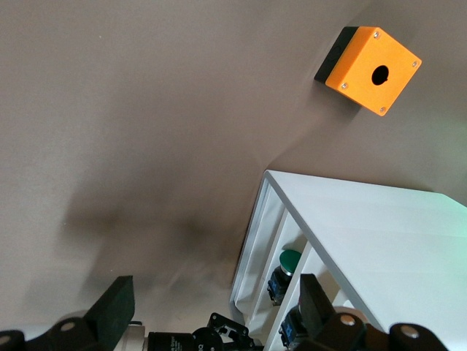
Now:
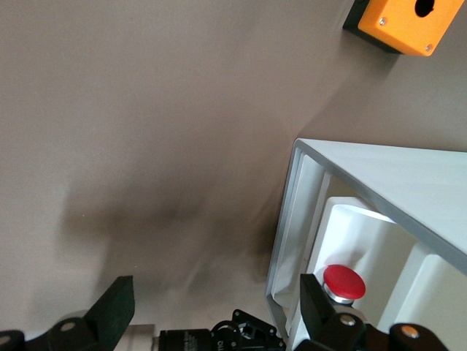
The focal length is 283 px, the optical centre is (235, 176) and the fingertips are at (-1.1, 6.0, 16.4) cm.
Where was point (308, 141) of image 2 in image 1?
[275, 174]
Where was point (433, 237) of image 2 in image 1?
[349, 288]
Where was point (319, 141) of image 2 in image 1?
[285, 174]
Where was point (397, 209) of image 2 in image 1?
[330, 258]
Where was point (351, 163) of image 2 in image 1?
[305, 203]
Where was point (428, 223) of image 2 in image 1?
[349, 275]
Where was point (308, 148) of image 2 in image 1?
[274, 182]
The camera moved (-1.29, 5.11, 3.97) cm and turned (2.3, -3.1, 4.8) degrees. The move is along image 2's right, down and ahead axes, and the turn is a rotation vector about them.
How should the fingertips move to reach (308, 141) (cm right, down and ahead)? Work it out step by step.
In image 1: (275, 174)
Lens distortion: small
Without the rotation = (275, 174) rotated by (-2.3, 3.1, -4.8) degrees = (291, 181)
Disparity in y = 181 - 141 = 40 px
Pixels from centre = 181 - 176 = 5 px
Depth = (focal length * move down - pixels from centre * move ahead) / disparity = (283 * 5.11 - 5 * 3.97) / 40 = (1446.13 - 19.85) / 40 = 1426.28 / 40 = 35.7 cm
Right of the camera = (x - centre x) * depth / focal length = (308 - 235) * 35.7 / 283 = 9.2 cm
Down from the camera = (y - centre y) * depth / focal length = (141 - 176) * 35.7 / 283 = -4.4 cm
From the fingertips = (right, down, depth) - fingertips = (9.2, -4.4, 35.7) - (-1.1, 6.0, 16.4) = (10.3, -10.4, 19.3) cm
Between the fingers? no
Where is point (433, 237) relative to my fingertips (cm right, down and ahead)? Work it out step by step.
In image 1: (349, 288)
Lens distortion: small
Without the rotation = (349, 288) rotated by (-2.3, 3.1, -4.8) degrees = (379, 293)
Disparity in y = 293 - 237 = 56 px
Pixels from centre = 293 - 176 = 117 px
Depth = (focal length * move down - pixels from centre * move ahead) / disparity = (283 * 5.11 - 117 * 3.97) / 56 = (1446.13 - 464.49) / 56 = 981.64 / 56 = 17.5 cm
Right of the camera: about 12.4 cm
Down from the camera: about 3.8 cm
From the fingertips = (right, down, depth) - fingertips = (12.4, 3.8, 17.5) - (-1.1, 6.0, 16.4) = (13.5, -2.2, 1.1) cm
Between the fingers? no
